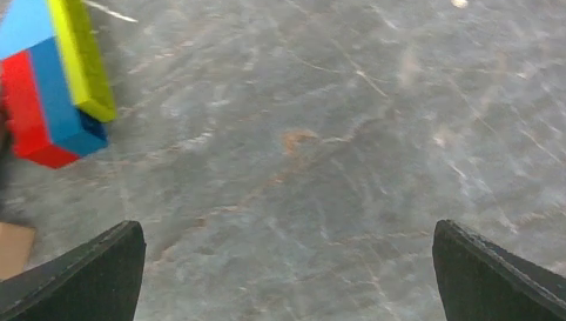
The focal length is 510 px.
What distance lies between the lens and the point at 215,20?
319 millimetres

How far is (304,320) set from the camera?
0.866 feet

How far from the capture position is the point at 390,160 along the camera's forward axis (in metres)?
0.277

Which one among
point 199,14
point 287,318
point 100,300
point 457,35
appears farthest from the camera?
point 199,14

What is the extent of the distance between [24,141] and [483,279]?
260mm

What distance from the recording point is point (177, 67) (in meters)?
0.315

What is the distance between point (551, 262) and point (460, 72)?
112mm

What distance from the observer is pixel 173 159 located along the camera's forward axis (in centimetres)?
30.0

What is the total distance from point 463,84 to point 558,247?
0.099 m

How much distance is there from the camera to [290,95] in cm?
29.7

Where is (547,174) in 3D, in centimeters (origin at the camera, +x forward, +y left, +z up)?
(26.1, -13.8, -0.7)

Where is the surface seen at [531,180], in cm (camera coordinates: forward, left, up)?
(26.2, -13.0, -1.0)

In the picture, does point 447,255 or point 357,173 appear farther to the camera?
point 357,173

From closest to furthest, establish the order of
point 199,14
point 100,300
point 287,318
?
1. point 100,300
2. point 287,318
3. point 199,14

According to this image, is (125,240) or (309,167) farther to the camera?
(309,167)

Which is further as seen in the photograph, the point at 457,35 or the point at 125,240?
the point at 457,35

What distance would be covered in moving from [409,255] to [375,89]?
94 mm

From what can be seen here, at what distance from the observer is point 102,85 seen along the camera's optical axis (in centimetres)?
31.1

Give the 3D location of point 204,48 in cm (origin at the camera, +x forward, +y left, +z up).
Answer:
(31.5, 4.8, 6.8)

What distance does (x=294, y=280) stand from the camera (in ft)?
0.886

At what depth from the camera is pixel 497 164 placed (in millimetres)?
267

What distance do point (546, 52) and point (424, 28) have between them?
6.8 centimetres
